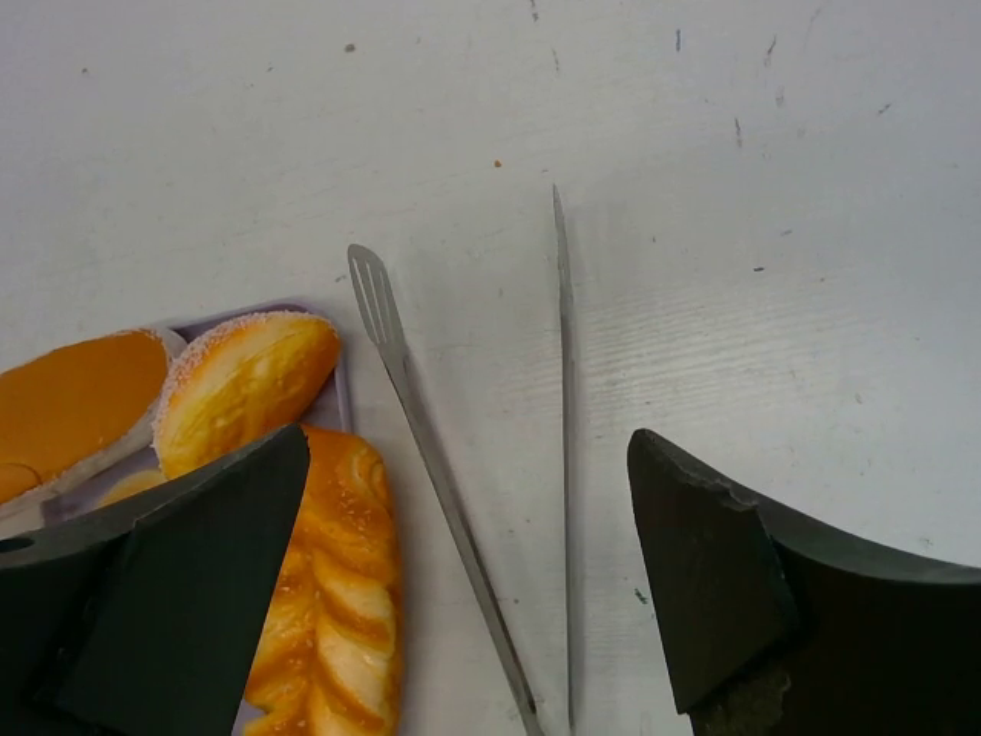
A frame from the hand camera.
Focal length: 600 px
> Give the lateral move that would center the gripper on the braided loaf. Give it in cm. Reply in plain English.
Lining my fingers up with the braided loaf takes a sideways move of 6.9 cm to the left.
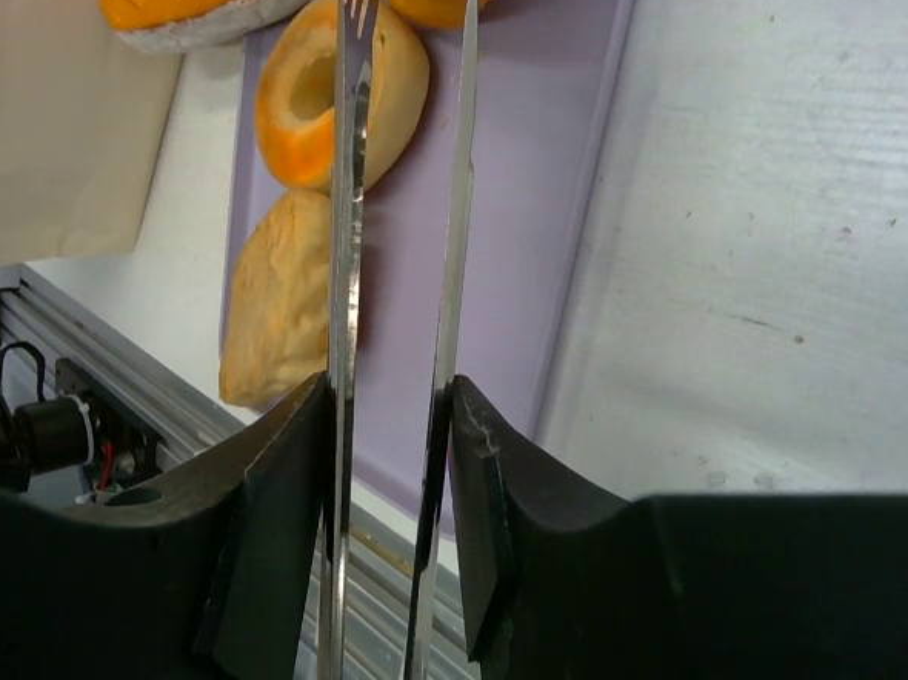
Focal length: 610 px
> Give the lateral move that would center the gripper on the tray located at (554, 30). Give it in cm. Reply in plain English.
Lining my fingers up with the tray takes a sideways move of 5.8 cm to the right.
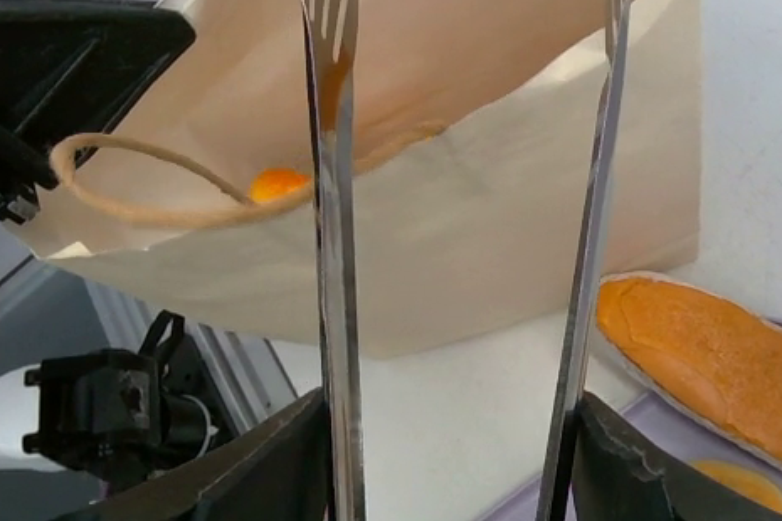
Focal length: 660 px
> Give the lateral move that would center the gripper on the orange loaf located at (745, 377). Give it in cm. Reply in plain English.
Lining my fingers up with the orange loaf located at (745, 377) takes a sideways move of 16.5 cm to the right.
